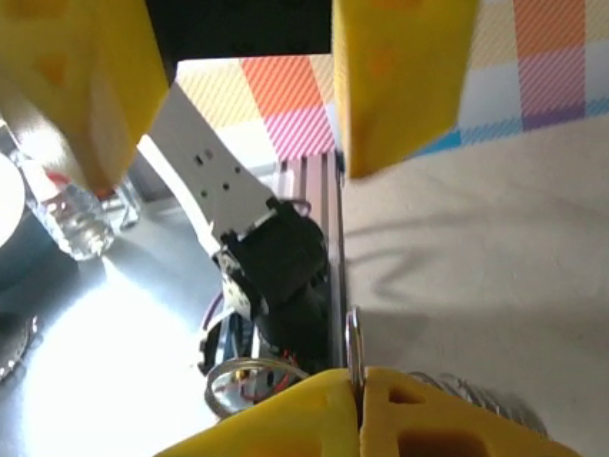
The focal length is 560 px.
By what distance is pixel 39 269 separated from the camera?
30.62 inches

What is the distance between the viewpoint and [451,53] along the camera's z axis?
0.089 m

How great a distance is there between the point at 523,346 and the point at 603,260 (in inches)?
4.92

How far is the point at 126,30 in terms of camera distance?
11.1 centimetres

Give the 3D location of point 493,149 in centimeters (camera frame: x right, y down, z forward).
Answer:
(24.1, -10.1, 69.3)

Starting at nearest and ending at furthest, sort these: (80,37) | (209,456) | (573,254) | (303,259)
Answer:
1. (209,456)
2. (80,37)
3. (303,259)
4. (573,254)

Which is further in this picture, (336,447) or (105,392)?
(105,392)

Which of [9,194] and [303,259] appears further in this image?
[9,194]

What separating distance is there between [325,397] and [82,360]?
1.990 ft

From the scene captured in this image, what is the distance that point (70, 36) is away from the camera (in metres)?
0.090

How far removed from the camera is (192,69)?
0.725 metres

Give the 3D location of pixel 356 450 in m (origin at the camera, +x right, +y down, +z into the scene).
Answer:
(0.006, 0.026, 0.068)

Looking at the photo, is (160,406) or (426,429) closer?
(426,429)

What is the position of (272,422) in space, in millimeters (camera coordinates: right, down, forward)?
(-4, 25, 76)

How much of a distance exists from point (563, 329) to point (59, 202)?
1.918ft

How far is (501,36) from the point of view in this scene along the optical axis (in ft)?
2.223

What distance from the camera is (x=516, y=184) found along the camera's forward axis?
2.071 ft

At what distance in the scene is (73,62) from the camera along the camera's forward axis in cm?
8.9

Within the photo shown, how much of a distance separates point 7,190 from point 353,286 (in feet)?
1.339

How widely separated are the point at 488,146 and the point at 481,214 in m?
0.133

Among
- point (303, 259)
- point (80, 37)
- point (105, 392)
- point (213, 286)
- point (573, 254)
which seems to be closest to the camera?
point (80, 37)

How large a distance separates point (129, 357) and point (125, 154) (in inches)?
21.55

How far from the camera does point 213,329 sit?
59.9cm
